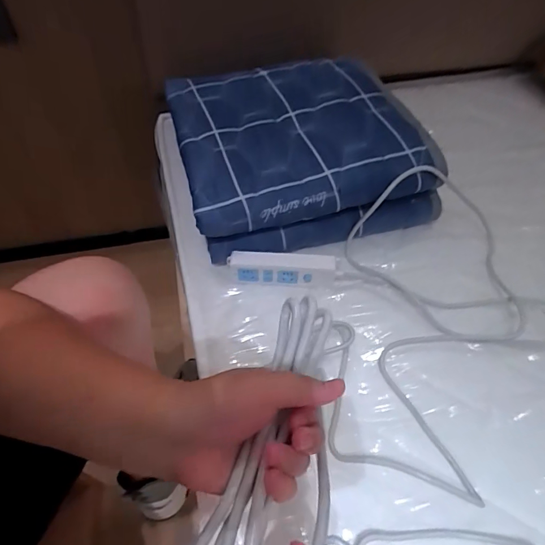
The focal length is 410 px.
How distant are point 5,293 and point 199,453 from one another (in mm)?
185

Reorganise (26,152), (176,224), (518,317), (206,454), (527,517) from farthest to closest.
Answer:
(26,152), (176,224), (518,317), (527,517), (206,454)

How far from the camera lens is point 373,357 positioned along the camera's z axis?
60.2cm

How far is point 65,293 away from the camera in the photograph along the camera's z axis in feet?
1.209

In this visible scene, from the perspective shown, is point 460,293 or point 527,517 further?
point 460,293

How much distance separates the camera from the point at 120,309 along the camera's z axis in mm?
378

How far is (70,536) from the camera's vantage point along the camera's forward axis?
84.1 cm

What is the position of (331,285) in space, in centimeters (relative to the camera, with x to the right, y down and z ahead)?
(9.5, 2.1, 66.5)

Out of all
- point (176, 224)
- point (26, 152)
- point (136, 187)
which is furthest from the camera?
point (136, 187)

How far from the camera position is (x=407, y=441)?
542mm

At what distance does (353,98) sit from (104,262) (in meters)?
0.531

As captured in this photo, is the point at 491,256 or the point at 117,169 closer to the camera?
the point at 491,256

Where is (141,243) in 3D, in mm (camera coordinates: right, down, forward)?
(-416, -92, 1289)

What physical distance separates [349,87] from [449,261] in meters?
0.357

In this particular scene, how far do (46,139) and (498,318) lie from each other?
1015mm

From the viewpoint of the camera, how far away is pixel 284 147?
26.26 inches

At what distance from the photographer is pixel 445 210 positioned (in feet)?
2.478

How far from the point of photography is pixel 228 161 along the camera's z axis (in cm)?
65.5

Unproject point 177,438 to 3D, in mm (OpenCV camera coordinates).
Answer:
(-59, 104, 254)

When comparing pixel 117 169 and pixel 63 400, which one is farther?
pixel 117 169

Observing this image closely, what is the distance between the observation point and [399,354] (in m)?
0.603

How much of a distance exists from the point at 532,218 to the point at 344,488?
583 mm

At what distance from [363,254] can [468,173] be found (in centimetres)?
29.8
